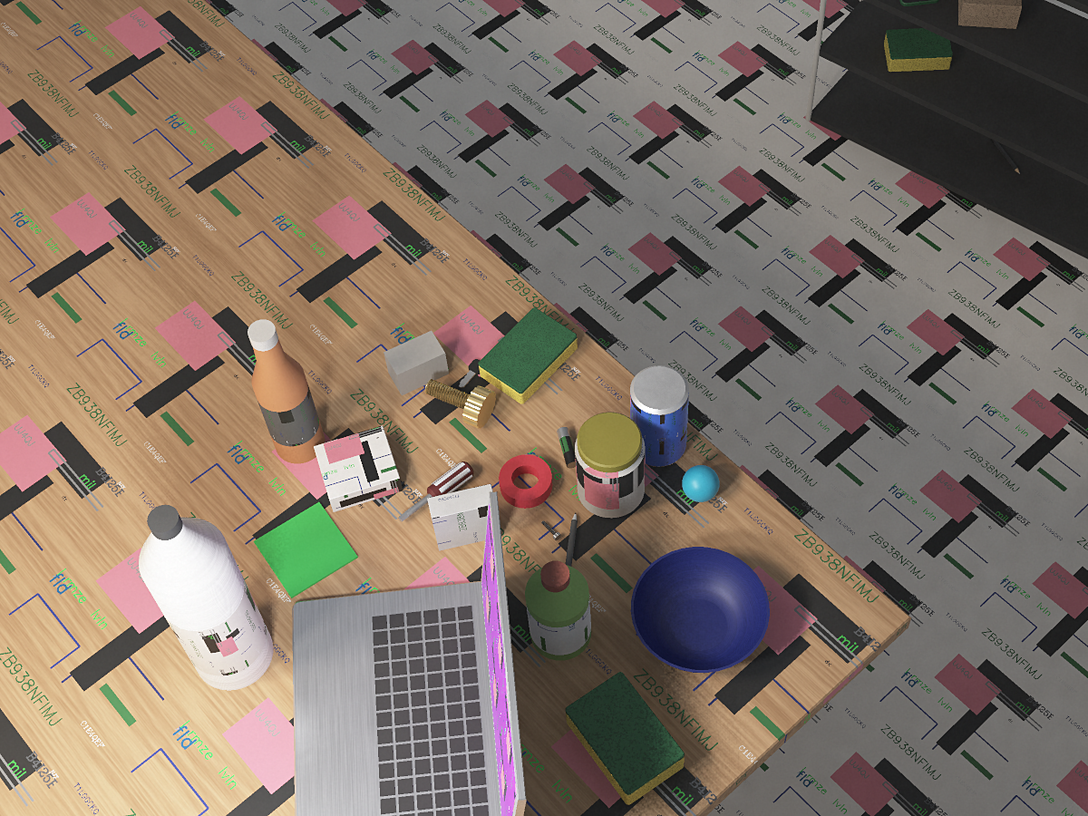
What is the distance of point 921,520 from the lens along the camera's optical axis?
2687 millimetres

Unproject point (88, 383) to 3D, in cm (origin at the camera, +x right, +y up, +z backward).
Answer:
(-56.5, 3.1, -195.8)

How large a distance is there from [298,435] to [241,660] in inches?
11.14

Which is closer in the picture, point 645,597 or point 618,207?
point 645,597

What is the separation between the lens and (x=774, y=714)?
1680 millimetres

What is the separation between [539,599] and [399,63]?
6.401 feet

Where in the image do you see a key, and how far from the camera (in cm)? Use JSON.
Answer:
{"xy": [471, 374], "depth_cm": 193.3}

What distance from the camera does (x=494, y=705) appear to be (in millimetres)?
1646

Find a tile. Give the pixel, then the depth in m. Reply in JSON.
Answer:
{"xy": [306, 549], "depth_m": 1.812}

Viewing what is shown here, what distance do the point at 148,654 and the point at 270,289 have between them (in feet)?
1.674

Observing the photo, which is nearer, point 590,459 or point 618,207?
point 590,459

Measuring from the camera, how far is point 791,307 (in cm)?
294.0

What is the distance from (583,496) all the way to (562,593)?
0.641 feet

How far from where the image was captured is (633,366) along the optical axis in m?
2.887

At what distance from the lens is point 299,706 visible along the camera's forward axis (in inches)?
66.91

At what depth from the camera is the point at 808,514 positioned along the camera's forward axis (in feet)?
8.872

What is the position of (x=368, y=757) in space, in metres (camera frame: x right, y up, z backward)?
(-0.185, -0.369, -1.665)

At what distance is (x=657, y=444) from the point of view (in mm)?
1806

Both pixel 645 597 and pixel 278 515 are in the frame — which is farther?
pixel 278 515
